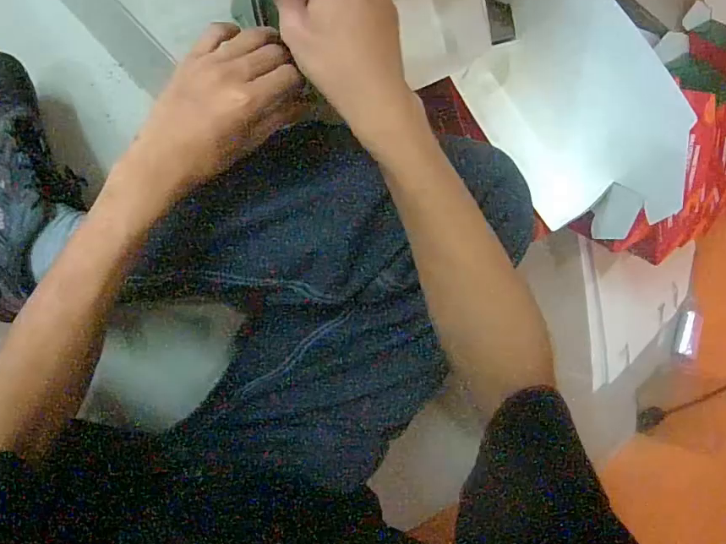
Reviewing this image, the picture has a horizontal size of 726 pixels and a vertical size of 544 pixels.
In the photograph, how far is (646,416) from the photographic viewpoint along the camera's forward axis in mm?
795

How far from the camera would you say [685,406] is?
31.18 inches

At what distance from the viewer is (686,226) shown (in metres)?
0.564

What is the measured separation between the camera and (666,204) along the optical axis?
45.3 cm

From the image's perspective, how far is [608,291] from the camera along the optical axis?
0.692m

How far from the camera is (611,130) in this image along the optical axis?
1.519 feet

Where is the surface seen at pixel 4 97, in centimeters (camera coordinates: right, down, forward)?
(-31.7, -15.1, 36.3)

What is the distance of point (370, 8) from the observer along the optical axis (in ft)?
0.898

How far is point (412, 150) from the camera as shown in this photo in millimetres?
297

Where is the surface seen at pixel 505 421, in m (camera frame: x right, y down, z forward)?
(0.102, 0.104, 0.340)

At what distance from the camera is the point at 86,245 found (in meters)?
0.283

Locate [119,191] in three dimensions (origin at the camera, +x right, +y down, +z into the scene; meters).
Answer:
(-0.154, -0.049, 0.301)
